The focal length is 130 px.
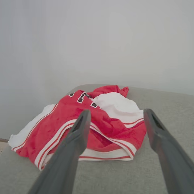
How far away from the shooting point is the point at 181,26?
0.445 meters

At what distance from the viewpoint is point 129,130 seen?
0.789 feet

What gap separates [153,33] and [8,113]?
2.531 feet

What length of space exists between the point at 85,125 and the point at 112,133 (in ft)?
0.541

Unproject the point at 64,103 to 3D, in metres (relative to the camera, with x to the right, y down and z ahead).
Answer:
(-0.070, 0.015, 0.305)

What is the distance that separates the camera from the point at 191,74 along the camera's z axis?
0.513 m

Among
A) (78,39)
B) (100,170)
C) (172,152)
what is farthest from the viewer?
(78,39)

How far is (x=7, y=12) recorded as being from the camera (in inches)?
23.41

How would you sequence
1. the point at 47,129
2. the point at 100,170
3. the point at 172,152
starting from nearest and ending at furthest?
the point at 172,152 → the point at 100,170 → the point at 47,129

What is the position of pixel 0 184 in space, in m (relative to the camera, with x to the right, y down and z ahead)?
(-0.158, 0.143, 0.239)

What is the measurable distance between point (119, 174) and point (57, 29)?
2.109 feet

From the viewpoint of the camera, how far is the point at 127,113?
0.295 metres

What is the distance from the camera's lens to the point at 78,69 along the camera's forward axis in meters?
0.703

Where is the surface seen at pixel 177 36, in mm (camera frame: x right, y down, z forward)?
(308, -234, 467)

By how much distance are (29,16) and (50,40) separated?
135 mm

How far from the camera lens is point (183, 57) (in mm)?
495

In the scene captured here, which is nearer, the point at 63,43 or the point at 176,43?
the point at 176,43

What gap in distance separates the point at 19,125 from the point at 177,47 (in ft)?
2.882

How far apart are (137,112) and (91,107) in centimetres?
10.3

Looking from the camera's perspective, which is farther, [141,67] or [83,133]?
[141,67]

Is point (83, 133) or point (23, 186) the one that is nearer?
point (83, 133)

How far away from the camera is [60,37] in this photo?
64.8 centimetres

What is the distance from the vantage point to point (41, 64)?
77.3 centimetres
